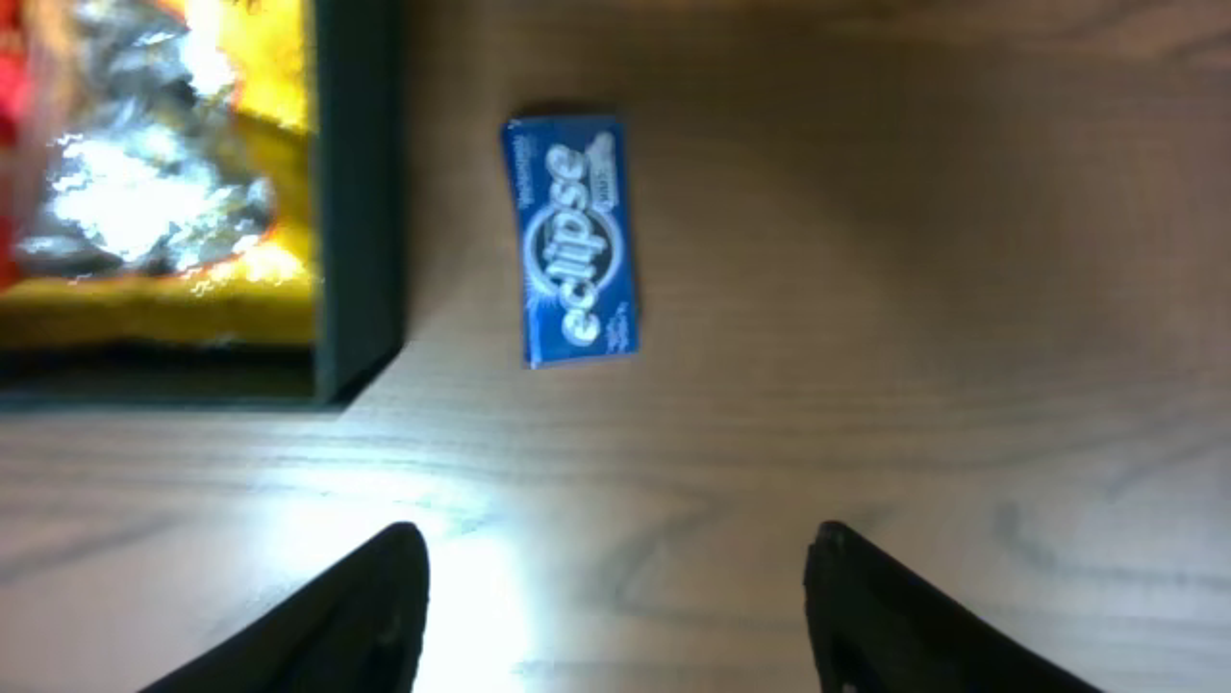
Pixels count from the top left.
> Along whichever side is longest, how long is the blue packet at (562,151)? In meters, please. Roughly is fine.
0.07 m.
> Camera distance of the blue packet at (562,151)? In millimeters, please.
193 mm.
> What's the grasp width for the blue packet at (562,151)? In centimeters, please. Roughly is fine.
3 cm.
